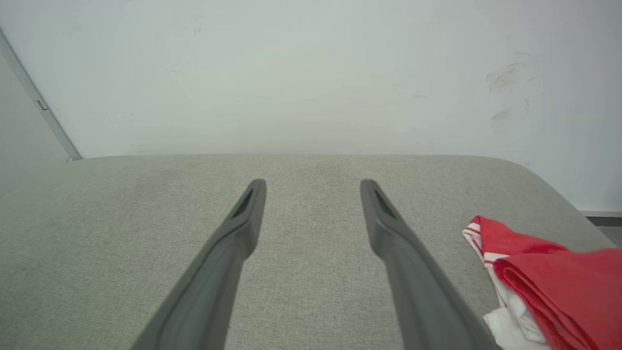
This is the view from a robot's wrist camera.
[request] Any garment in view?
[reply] Yes.
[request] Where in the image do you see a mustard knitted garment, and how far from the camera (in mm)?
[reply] No mustard knitted garment in view, so I can't say.
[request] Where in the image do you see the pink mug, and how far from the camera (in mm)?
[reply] I don't see a pink mug.
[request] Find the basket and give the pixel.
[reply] The camera can't see the basket from here.
